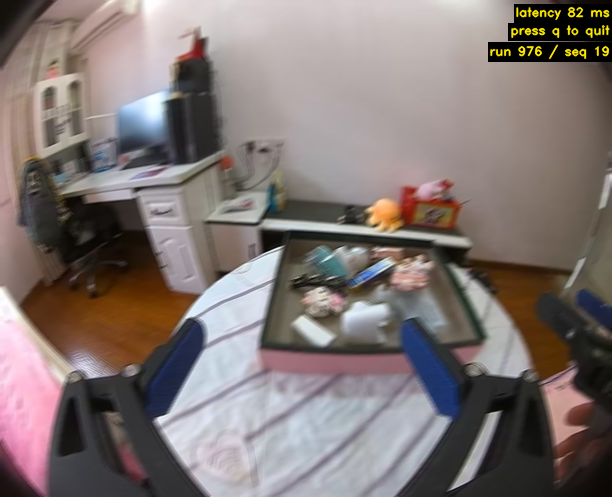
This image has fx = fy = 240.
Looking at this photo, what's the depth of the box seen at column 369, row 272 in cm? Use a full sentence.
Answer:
In camera coordinates, the box seen at column 369, row 272 has a depth of 35.9 cm.
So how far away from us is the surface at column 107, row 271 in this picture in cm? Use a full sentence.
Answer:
Along the camera's viewing axis, the surface at column 107, row 271 is 140.0 cm out.
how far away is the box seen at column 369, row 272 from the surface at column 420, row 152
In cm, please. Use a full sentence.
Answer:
Between the surface at column 420, row 152 and the box seen at column 369, row 272, the distance is 120.3 cm.
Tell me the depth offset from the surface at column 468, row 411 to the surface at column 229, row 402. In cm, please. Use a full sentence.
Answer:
The camera's distance to the surface at column 229, row 402 is greater than its distance to the surface at column 468, row 411 by 16.8 cm.
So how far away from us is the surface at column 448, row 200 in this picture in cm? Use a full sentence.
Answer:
The surface at column 448, row 200 lies at roughly 119.5 cm from the camera.
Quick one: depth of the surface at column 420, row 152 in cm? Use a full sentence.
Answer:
From where the picture was taken, the surface at column 420, row 152 is about 118.9 cm away.
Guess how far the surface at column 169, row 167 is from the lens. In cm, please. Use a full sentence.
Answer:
From where the picture was taken, the surface at column 169, row 167 is about 103.8 cm away.
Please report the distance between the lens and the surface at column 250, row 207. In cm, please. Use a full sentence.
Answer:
Looking through the camera, the surface at column 250, row 207 is about 124.0 cm away.
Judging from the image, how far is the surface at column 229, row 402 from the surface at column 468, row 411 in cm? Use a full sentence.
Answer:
The surface at column 468, row 411 lies at a distance from the surface at column 229, row 402 of about 24.2 cm.
